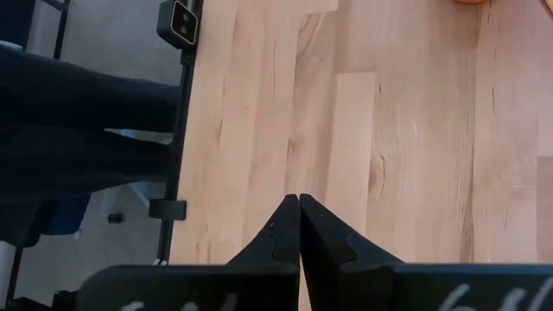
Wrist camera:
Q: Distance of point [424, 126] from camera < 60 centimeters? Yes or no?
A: Yes
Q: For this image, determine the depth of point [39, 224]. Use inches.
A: Roughly 33.0 inches from the viewpoint.
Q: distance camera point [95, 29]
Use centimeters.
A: It's 176.2 centimeters away.
